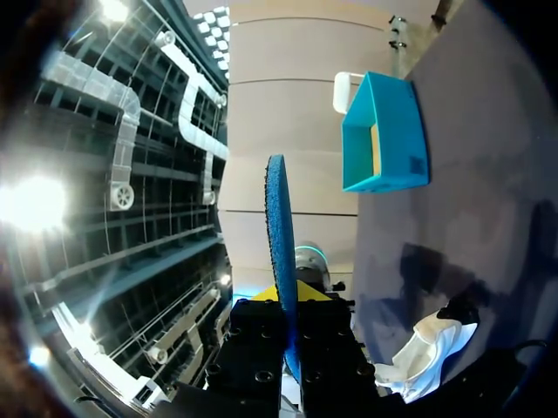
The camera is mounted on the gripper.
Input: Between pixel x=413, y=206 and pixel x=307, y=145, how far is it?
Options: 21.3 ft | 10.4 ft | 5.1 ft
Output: 5.1 ft
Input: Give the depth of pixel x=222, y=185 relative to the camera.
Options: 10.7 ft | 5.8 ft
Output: 5.8 ft
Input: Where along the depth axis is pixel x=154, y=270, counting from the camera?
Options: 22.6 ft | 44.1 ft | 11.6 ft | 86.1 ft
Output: 11.6 ft
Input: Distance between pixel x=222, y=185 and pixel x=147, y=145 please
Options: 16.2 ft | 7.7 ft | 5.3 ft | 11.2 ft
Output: 11.2 ft
